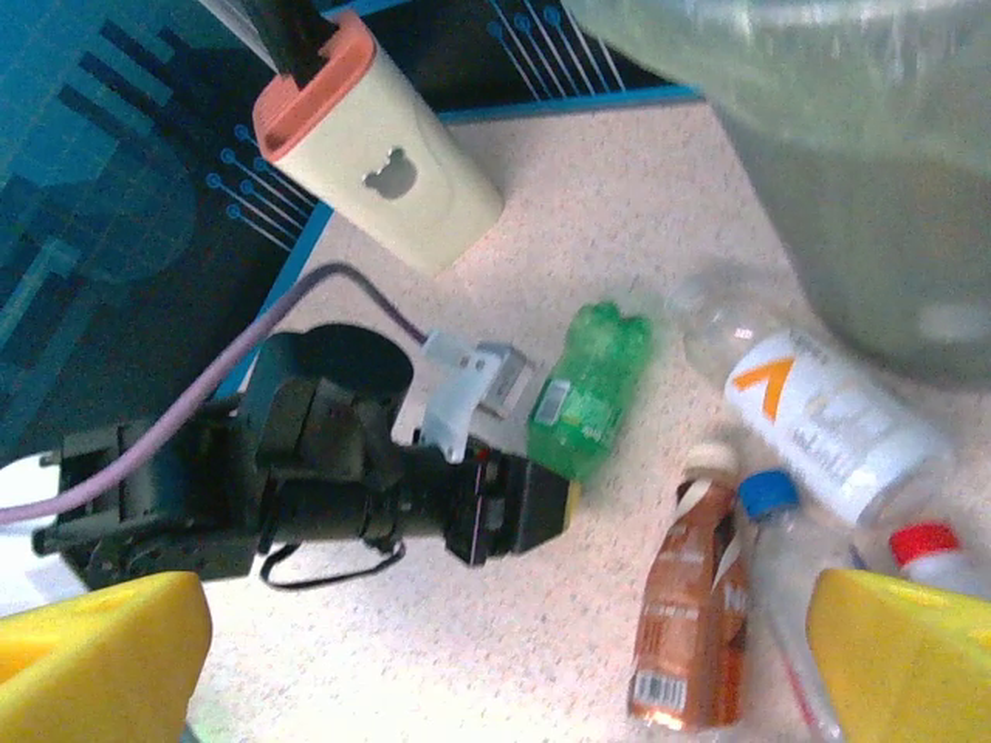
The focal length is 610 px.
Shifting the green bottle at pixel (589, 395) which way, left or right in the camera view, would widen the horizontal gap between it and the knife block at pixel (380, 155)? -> Right
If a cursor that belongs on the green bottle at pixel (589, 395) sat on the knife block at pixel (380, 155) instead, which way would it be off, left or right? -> Left
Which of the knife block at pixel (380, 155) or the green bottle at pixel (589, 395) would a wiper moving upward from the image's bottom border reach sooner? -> The green bottle
